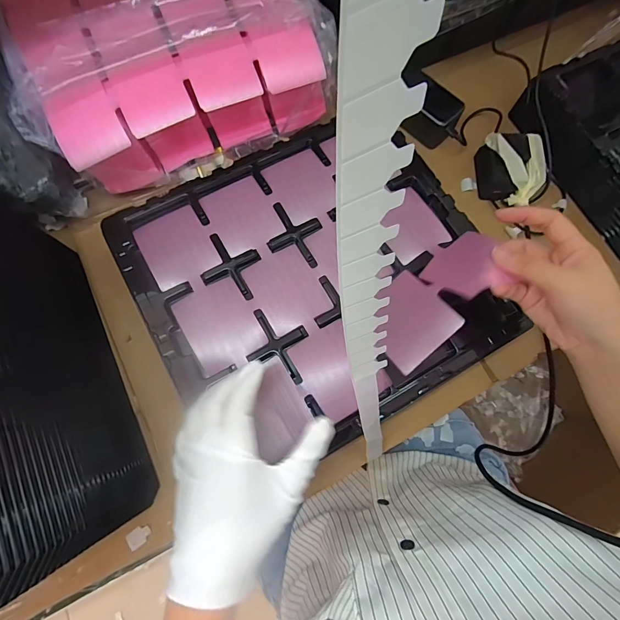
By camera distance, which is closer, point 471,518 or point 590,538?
point 590,538

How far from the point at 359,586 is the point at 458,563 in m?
0.07

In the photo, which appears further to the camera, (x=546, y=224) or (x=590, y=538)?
(x=546, y=224)

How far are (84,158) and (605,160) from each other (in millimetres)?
632

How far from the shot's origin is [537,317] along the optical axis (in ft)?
1.07

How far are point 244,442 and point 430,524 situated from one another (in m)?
0.19

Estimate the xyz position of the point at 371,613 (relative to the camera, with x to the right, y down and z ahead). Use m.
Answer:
(0.042, 0.205, 0.238)

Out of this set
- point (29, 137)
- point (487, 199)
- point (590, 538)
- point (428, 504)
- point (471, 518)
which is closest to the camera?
point (590, 538)

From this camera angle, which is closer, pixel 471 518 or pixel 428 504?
pixel 471 518

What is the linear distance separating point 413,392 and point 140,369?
0.32m

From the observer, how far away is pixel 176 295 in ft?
1.23

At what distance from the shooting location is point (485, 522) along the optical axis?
0.28 m

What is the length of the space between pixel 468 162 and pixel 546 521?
1.518 ft

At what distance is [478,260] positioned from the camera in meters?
0.32

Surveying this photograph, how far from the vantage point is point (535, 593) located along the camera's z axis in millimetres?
215

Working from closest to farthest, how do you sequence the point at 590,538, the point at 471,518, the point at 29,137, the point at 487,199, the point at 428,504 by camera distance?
the point at 590,538 → the point at 471,518 → the point at 428,504 → the point at 29,137 → the point at 487,199

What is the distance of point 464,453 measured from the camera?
50.3 cm

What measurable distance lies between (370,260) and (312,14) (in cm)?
38.1

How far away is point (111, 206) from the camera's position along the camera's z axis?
19.06 inches

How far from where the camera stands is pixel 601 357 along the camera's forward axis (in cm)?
29.5

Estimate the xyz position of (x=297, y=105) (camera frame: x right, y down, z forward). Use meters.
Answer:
(-0.016, -0.259, 0.443)

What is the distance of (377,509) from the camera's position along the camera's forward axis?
376 millimetres

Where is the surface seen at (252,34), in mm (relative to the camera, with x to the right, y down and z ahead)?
(-64, -308, 392)
